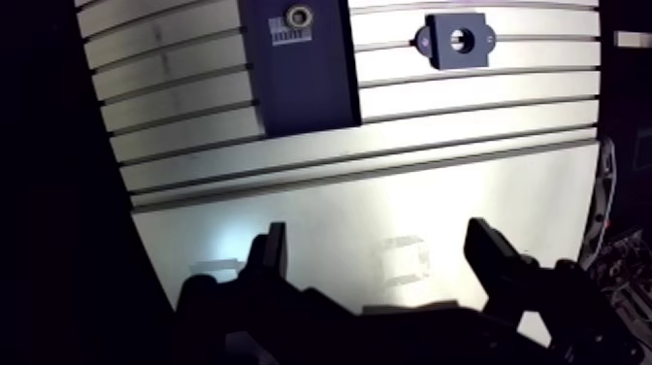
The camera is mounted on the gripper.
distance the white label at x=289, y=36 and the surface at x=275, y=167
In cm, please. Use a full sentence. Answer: The actual distance between the white label at x=289, y=36 and the surface at x=275, y=167 is close to 18.7 centimetres.
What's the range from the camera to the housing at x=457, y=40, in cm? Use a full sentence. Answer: Seen from the camera, the housing at x=457, y=40 lies at a depth of 45.4 centimetres.
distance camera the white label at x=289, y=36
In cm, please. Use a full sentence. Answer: The distance between the lens and the white label at x=289, y=36 is 44.7 centimetres.
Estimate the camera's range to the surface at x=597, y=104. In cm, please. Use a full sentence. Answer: Seen from the camera, the surface at x=597, y=104 lies at a depth of 48.5 centimetres.
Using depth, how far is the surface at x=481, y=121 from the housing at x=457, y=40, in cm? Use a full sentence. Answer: The housing at x=457, y=40 lies at a distance from the surface at x=481, y=121 of about 12.6 centimetres.
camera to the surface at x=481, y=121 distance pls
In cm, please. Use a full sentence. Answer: Measured from the camera, the surface at x=481, y=121 is 50.3 centimetres away.
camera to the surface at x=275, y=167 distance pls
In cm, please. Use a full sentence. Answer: Relative to the camera, the surface at x=275, y=167 sits at a depth of 53.3 centimetres.
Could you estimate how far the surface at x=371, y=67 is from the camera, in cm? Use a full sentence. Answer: The distance between the lens and the surface at x=371, y=67 is 47.2 centimetres.
